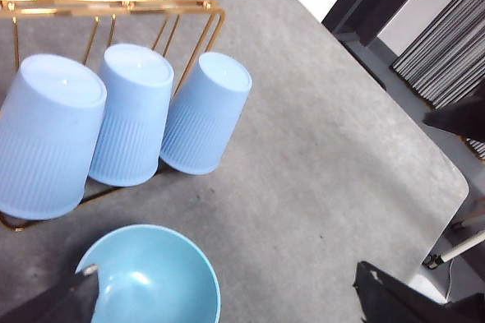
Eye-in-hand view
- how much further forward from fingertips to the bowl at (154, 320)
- 16.3 cm
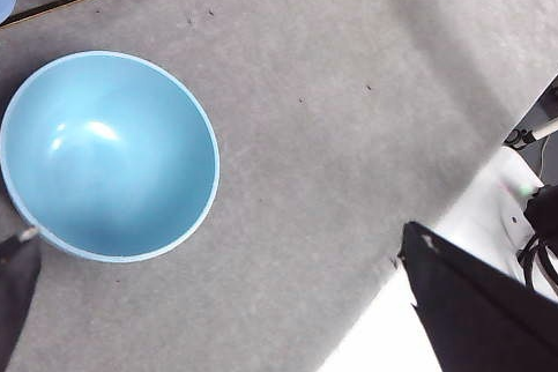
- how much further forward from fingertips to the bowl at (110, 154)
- 19.5 cm
